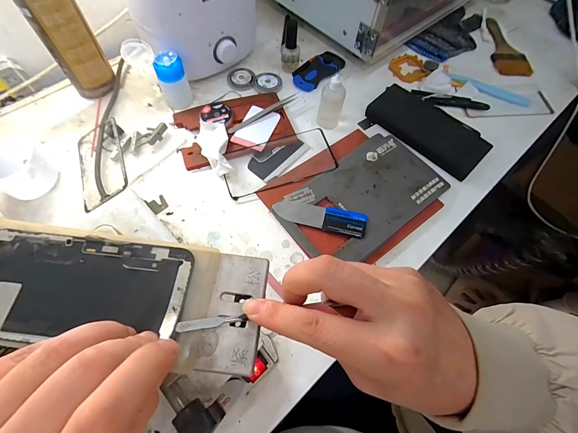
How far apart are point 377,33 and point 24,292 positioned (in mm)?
527

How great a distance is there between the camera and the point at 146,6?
0.387 metres

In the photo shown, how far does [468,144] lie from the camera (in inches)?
17.00

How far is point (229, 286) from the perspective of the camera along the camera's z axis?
19.7 centimetres

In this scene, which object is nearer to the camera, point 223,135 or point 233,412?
point 233,412

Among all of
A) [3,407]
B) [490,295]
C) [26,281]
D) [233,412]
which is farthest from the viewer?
[490,295]

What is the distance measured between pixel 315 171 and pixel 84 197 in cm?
30.7

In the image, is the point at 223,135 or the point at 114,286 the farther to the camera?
the point at 223,135

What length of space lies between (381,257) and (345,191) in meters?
0.099

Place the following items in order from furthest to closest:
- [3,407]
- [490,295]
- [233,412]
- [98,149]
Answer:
[490,295]
[98,149]
[233,412]
[3,407]

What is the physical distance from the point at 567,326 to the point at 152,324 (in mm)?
287

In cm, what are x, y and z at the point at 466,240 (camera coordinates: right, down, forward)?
(66.8, 9.1, 111.7)

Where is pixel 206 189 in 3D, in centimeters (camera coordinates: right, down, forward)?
(-11.5, -3.7, 40.6)

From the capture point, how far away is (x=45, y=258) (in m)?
0.198

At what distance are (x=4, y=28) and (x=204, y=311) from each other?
543 mm

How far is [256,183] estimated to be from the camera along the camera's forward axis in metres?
0.415

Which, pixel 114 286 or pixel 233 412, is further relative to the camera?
pixel 233 412

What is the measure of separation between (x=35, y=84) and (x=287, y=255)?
49.2 centimetres

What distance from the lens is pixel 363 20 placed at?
1.517 feet

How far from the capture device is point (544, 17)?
63.8 centimetres

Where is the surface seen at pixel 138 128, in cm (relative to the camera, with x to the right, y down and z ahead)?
(-22.7, -13.2, 43.9)

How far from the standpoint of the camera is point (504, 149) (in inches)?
17.33

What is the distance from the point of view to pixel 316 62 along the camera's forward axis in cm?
51.7
